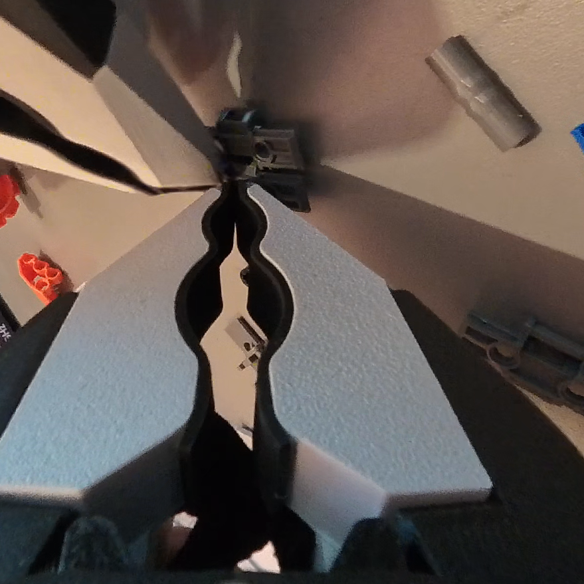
Please tell me the depth of point 174,118 as seen from the camera. The depth of point 174,118 is 108 millimeters.
Estimate the real-world distance between point 355,8 and point 418,200. Taking depth into account, point 355,8 and point 418,200 are 46 millimeters apart.
is point 314,495 further away than 30 millimeters from cam
(yes/no) yes
closest to cam between point 418,200 and point 569,62? Of point 418,200 and point 569,62, the one in front from the camera's view is point 569,62.
Can you tell how far point 528,243 is from the camera? Point 528,243 sits 121 millimeters from the camera.
How far off is point 68,153 from whoever took this picture? The estimated depth of point 68,153 from the camera is 115 millimeters.
